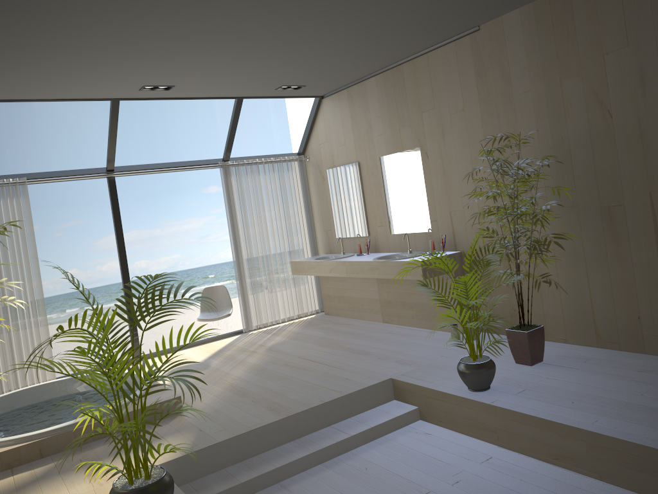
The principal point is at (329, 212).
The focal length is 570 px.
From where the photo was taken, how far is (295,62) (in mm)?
5310

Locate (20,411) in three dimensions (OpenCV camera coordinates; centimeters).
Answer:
(-265, 171, 489)

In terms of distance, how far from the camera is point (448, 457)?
3525 millimetres

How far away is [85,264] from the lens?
1558 centimetres

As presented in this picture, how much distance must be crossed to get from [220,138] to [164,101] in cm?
192

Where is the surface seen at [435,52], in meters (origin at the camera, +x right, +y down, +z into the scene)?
(1.02, -1.53, 5.42)

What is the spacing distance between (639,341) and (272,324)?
4189mm

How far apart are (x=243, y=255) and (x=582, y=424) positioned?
181 inches

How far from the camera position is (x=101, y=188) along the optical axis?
15877mm

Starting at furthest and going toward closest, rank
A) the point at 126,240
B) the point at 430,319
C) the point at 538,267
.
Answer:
the point at 126,240 → the point at 430,319 → the point at 538,267

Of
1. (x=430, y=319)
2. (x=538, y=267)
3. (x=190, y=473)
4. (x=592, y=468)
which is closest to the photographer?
(x=592, y=468)

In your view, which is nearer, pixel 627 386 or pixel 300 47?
pixel 627 386

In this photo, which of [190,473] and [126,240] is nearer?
[190,473]

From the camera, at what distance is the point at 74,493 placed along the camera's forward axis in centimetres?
317

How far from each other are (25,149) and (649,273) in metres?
15.2

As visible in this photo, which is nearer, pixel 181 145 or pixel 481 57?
pixel 481 57

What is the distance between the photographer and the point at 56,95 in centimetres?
525

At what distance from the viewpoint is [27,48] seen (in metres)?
3.92

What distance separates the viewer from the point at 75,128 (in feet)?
51.4

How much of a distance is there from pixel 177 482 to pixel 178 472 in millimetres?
56

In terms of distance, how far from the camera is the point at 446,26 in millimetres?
4846

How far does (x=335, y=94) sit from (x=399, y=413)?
4.00m

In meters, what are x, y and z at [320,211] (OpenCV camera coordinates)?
(-0.10, -0.02, 7.43)
